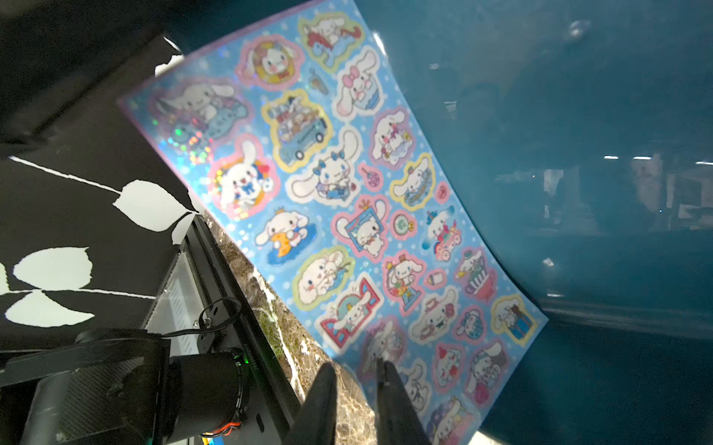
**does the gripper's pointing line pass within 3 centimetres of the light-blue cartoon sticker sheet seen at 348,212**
no

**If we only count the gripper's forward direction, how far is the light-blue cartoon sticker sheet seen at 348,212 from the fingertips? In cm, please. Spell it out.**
three centimetres

